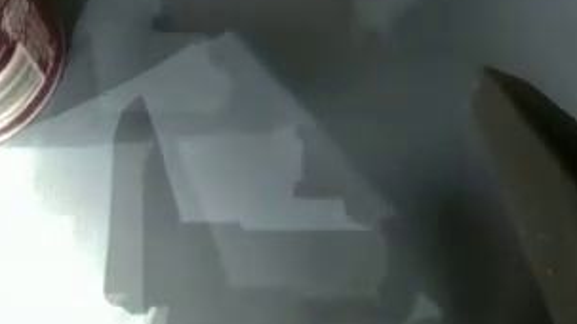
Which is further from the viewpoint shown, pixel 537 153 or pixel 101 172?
pixel 101 172

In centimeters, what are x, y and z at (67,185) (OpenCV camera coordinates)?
(-7.4, 0.8, 20.1)

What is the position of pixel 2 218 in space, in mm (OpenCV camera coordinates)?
(-94, 19, 197)

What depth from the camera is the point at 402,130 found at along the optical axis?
22.0 centimetres

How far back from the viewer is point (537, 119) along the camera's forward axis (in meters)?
0.105

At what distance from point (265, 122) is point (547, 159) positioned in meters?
0.124

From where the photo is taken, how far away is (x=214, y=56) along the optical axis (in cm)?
21.6

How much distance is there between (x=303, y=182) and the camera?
0.212 metres

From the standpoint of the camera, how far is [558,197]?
3.88 inches

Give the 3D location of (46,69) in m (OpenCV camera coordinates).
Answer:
(-0.075, -0.028, 0.182)

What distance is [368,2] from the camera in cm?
22.7

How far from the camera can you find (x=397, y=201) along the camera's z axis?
21.6 centimetres

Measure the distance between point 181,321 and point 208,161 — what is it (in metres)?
0.052

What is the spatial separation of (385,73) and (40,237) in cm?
13.0

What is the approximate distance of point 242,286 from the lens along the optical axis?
202mm

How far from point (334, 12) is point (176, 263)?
0.104 metres

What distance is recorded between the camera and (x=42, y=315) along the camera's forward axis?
19.3cm

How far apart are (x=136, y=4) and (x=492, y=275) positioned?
15.1 cm

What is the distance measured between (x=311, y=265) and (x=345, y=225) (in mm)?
17

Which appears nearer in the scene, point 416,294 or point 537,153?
point 537,153

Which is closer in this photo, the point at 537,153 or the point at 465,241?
the point at 537,153
